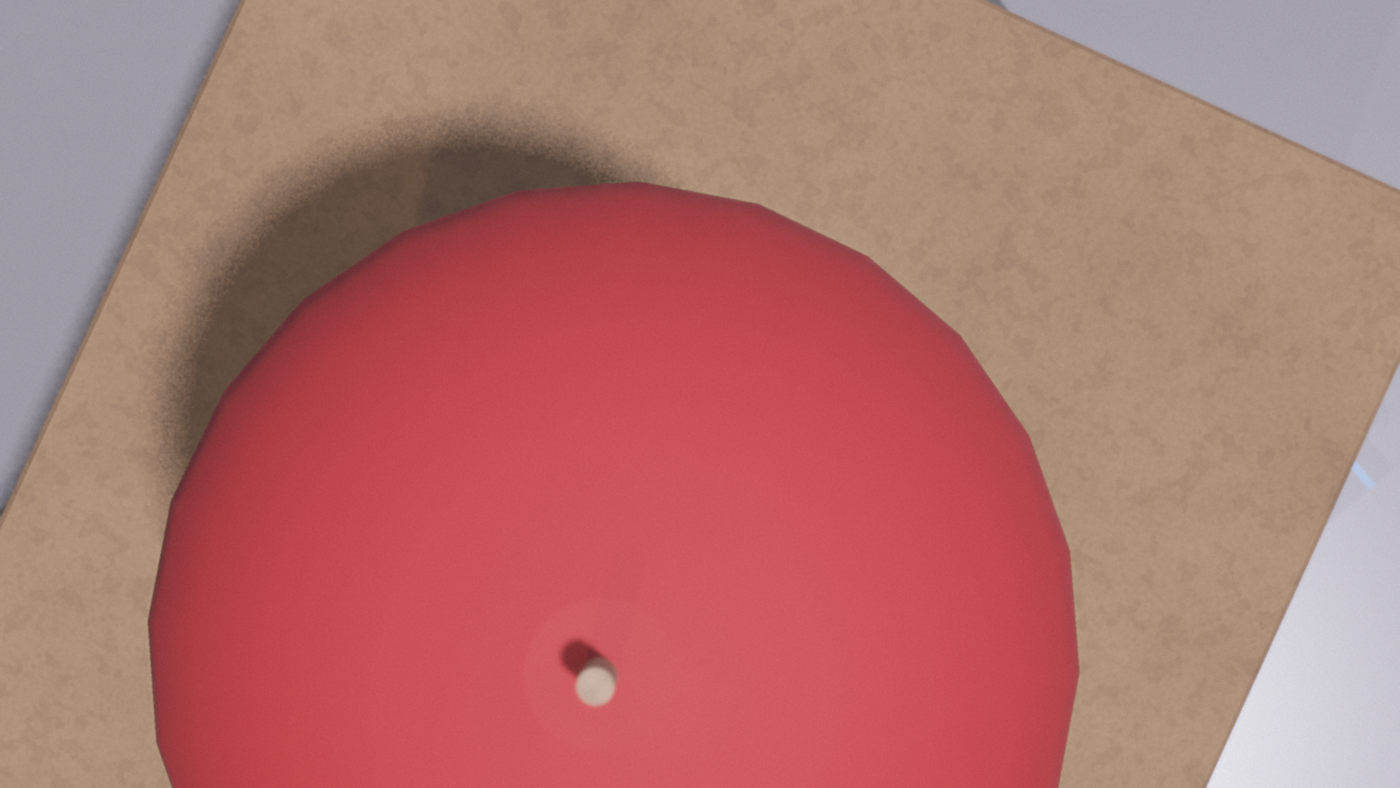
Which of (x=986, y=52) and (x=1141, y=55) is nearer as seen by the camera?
(x=986, y=52)

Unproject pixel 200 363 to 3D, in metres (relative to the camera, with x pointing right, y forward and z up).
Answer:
(-0.066, 0.385, 0.004)

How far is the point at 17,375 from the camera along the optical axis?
48.6 centimetres

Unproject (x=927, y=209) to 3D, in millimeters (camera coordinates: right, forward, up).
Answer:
(30, 385, 25)

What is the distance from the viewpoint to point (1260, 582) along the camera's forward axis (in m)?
0.384

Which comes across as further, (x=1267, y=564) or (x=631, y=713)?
(x=1267, y=564)

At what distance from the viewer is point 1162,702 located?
1.260 ft

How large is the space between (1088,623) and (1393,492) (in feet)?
0.397

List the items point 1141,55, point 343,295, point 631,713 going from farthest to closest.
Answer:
point 1141,55
point 343,295
point 631,713

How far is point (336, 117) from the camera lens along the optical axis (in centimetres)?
38.6

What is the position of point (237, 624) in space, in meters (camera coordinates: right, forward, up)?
(-0.034, 0.214, -0.017)

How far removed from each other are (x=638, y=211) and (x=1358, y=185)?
186 mm

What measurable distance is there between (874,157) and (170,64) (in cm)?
15.3

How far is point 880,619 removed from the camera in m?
0.209

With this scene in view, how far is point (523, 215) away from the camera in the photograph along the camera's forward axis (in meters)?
0.225

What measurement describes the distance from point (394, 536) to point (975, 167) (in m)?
0.191

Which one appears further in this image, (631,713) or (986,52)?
(986,52)

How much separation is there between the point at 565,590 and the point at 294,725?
0.91 inches

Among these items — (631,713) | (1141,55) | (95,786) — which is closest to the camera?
(631,713)

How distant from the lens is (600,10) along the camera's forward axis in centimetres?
38.6

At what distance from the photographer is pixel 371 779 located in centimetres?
20.8

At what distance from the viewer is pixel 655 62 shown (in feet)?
1.266

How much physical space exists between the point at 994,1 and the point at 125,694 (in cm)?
18.3
